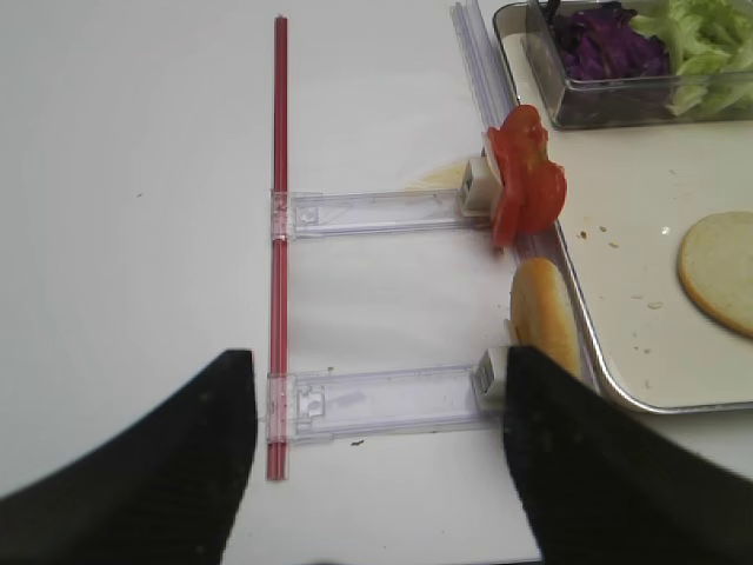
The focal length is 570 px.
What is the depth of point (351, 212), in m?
0.410
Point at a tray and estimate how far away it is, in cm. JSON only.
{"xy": [641, 183], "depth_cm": 42.7}
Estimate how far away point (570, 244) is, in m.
0.397
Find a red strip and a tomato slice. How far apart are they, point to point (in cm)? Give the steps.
Red strip: pixel (278, 332), depth: about 35.7 cm
Tomato slice: pixel (532, 200), depth: about 35.8 cm
Gap in the image plane: about 17.7 cm
Depth gap = 35.8 - 35.7 = 0.1 cm
Total distance = sqrt(gap in the image plane^2 + depth gap^2) = sqrt(17.7^2 + 0.1^2) = 17.7 cm
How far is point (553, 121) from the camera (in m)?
0.457
